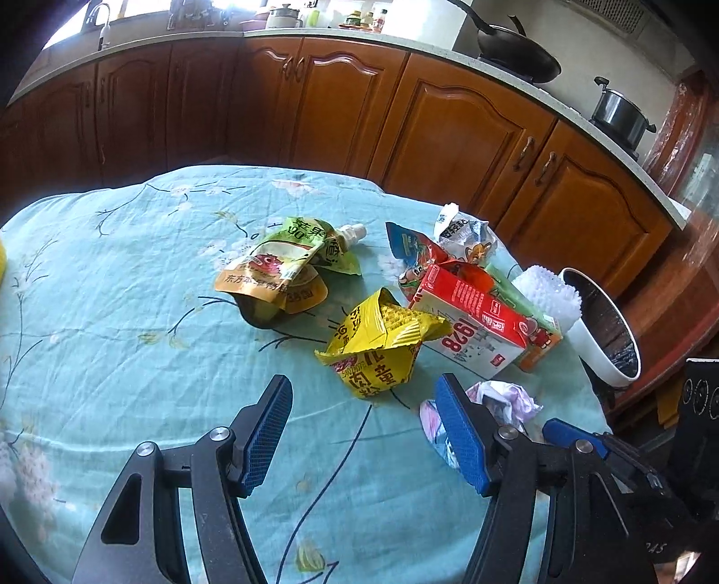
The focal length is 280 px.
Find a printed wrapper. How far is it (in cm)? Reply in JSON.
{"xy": [373, 349], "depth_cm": 13.4}
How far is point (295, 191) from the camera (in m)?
0.299
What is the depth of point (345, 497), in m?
0.123
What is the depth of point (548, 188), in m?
0.580
